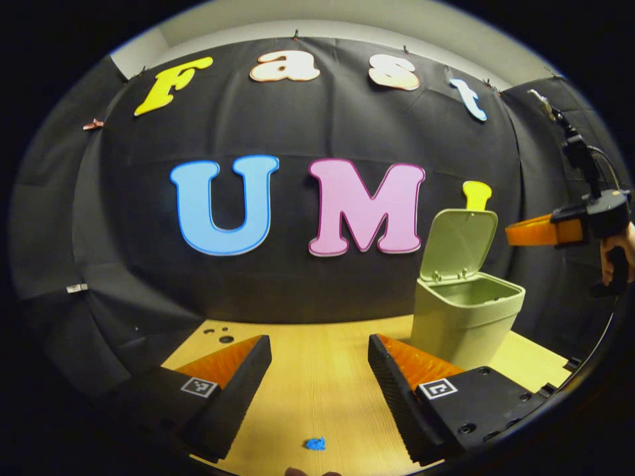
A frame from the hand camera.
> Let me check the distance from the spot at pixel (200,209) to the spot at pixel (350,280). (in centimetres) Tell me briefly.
It's about 53.7 centimetres.
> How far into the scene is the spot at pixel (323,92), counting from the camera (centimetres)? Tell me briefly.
That's 52.6 centimetres.
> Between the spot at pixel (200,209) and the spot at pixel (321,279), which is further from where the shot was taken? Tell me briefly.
That's the spot at pixel (321,279).
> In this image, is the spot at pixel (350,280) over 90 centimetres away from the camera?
no
